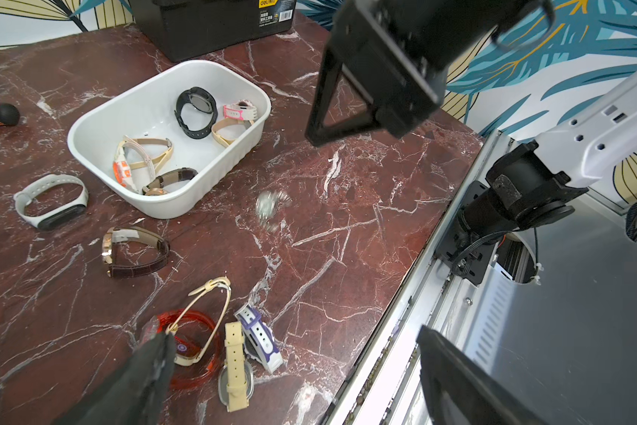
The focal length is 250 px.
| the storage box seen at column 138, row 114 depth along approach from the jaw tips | 32 centimetres |
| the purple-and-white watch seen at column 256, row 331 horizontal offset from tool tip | Left 4 centimetres |
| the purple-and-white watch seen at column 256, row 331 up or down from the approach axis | Down |
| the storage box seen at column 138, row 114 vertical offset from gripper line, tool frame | Up 2 centimetres |
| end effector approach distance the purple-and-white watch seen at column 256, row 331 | 10 centimetres |
